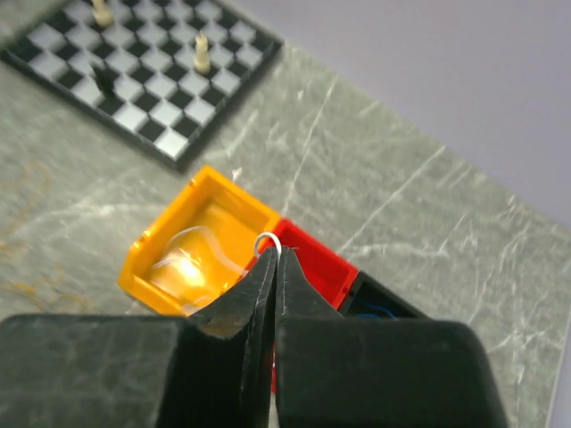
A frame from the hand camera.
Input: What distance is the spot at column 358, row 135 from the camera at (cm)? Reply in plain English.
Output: The depth of the spot at column 358, row 135 is 62.2cm.
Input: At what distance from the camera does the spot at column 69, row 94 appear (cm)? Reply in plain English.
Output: The spot at column 69, row 94 sits 50.1cm from the camera.
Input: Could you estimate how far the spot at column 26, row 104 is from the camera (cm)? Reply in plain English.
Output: The distance between the camera and the spot at column 26, row 104 comes out to 50.3cm.
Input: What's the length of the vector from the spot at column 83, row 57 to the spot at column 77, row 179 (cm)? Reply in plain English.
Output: The real-world distance between the spot at column 83, row 57 and the spot at column 77, row 179 is approximately 19.5cm.
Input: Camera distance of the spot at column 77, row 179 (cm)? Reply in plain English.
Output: Measured from the camera, the spot at column 77, row 179 is 48.4cm away.
